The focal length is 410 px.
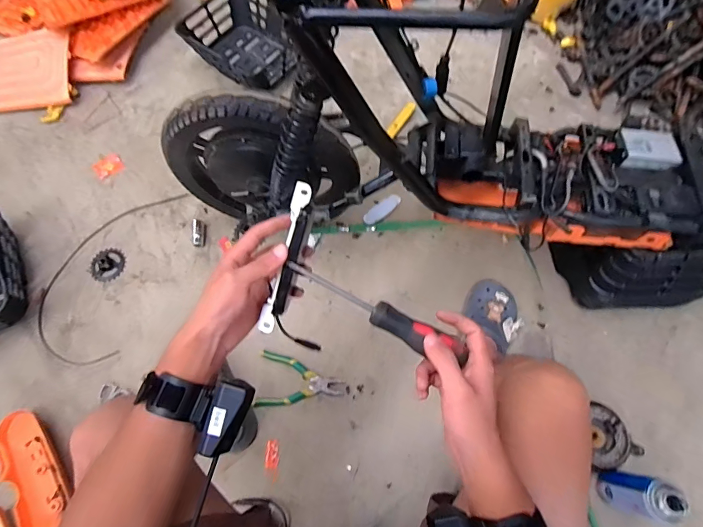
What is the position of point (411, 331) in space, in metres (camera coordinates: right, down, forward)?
(0.060, 0.068, 0.402)

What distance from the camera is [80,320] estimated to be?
948mm

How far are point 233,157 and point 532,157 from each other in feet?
1.821

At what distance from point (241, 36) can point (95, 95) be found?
46.0 cm

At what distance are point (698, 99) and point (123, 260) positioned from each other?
1.554 m

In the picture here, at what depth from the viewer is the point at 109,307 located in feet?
3.162

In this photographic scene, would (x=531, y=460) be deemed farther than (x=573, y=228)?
No

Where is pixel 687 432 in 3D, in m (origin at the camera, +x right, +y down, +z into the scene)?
(0.688, 0.345, 0.829)

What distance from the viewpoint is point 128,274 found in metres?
0.987

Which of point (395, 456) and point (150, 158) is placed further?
point (150, 158)

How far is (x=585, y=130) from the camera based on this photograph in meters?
0.760

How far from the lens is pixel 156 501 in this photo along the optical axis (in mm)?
365

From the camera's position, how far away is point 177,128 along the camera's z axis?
713 mm

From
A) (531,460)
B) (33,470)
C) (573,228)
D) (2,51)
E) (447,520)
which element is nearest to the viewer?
(447,520)

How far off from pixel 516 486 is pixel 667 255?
61.0 cm

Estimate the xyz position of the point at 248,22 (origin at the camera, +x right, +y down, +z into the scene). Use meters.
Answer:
(-0.321, -0.755, 1.269)

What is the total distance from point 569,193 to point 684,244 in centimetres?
25.1

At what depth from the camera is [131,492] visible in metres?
0.352

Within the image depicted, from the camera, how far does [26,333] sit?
933 mm

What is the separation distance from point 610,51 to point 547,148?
2.173 ft

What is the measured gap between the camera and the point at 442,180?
79.7 cm

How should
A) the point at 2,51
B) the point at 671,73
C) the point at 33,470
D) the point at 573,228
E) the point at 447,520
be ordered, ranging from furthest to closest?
the point at 2,51 → the point at 671,73 → the point at 33,470 → the point at 573,228 → the point at 447,520

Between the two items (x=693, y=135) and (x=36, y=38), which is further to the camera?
(x=36, y=38)
